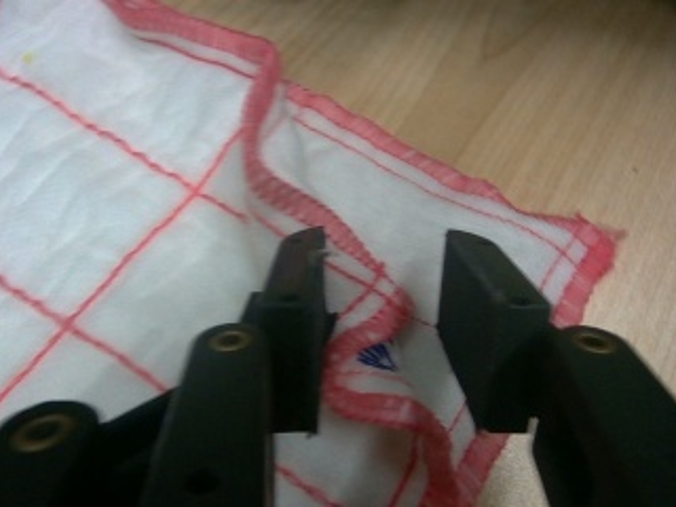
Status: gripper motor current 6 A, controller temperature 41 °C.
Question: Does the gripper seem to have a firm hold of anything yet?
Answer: No, its jaws are still open

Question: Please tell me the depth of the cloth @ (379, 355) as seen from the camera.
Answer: approx. 10.7 cm

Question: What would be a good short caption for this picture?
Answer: Open gripper over a red-trimmed cloth

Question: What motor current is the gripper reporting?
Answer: The gripper motor current is 6 A.

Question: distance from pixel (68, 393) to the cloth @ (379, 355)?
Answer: approx. 7.6 cm

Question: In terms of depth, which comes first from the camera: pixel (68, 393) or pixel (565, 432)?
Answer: pixel (565, 432)

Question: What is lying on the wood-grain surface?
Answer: A white cloth with red lines

